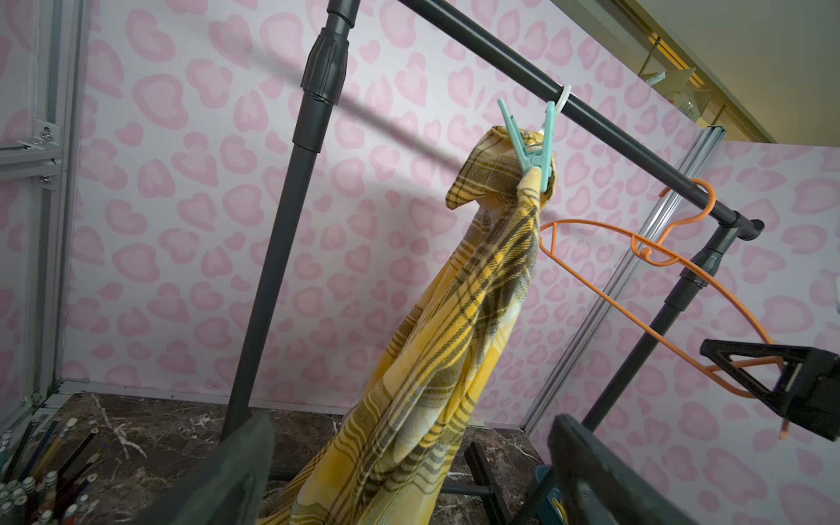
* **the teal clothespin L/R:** Right
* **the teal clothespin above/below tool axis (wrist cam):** Up: 5.5 centimeters
